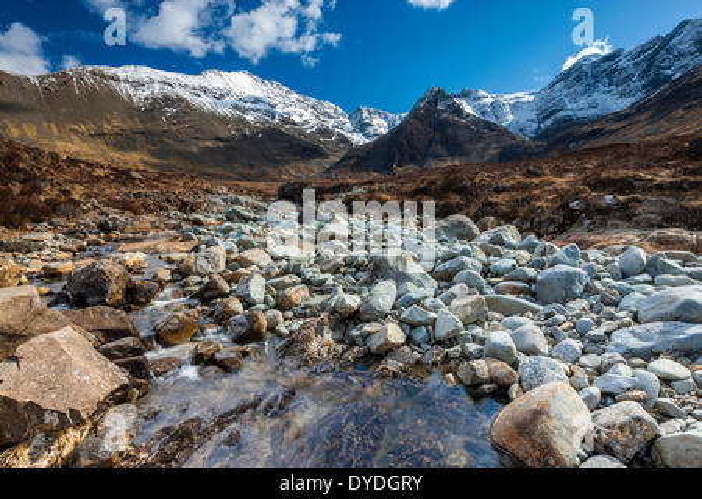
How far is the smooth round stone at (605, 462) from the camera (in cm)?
257.4
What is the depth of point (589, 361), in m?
3.832
